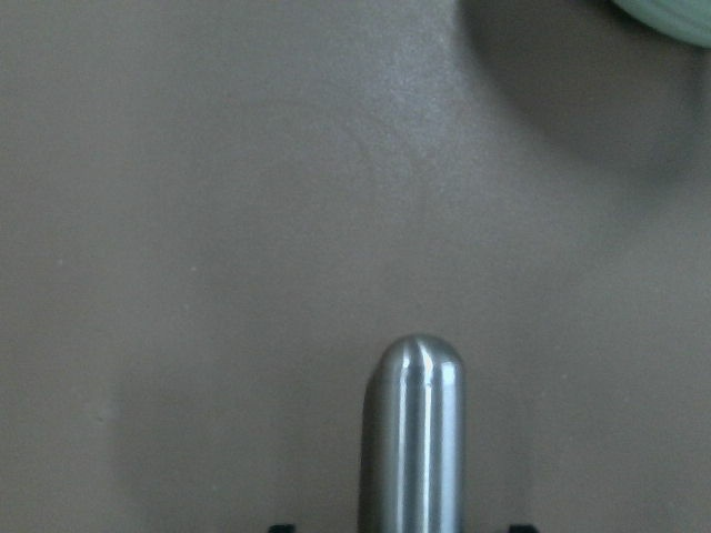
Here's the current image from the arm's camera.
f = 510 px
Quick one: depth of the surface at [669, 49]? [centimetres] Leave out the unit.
16.9
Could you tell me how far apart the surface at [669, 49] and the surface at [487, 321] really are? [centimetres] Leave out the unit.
11.0
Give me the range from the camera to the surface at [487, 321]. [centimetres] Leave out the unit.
15.7
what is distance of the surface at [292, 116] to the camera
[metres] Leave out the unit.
0.163
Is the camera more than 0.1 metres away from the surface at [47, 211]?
yes
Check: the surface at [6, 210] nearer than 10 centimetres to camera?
no
